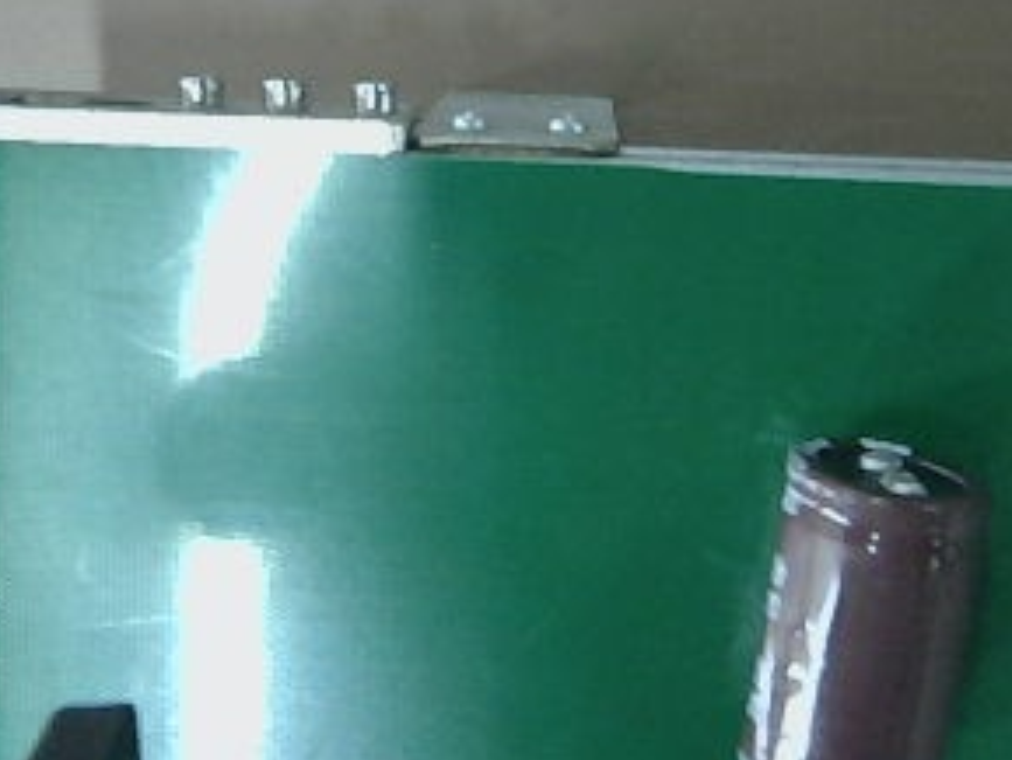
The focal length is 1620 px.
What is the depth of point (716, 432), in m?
0.263
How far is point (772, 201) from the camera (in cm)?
25.8
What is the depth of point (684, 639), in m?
0.267
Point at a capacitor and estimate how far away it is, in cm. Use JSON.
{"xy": [880, 555], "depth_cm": 25.0}
